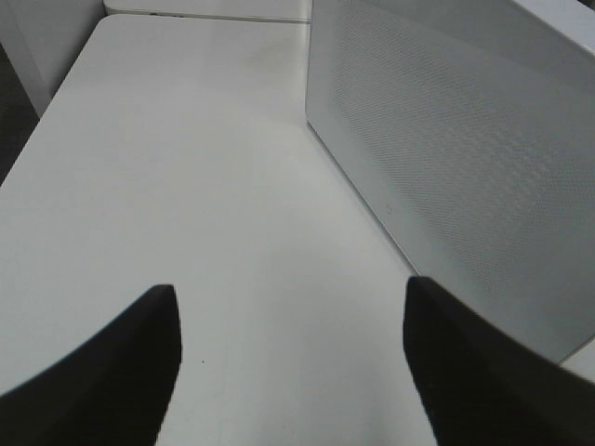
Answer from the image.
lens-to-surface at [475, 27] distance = 27 cm
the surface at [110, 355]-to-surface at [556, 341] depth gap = 20 cm
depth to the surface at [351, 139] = 46 cm
